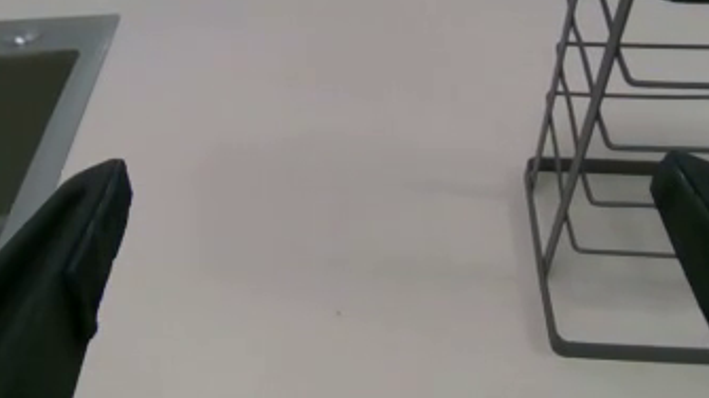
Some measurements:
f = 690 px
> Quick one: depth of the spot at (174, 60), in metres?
0.567 m
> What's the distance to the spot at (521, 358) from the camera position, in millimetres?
344 mm
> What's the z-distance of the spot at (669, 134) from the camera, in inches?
19.0 in
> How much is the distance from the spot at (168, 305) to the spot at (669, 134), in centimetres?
35.5 cm
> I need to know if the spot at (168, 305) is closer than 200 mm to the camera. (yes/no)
no
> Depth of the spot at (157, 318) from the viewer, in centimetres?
36.6 cm
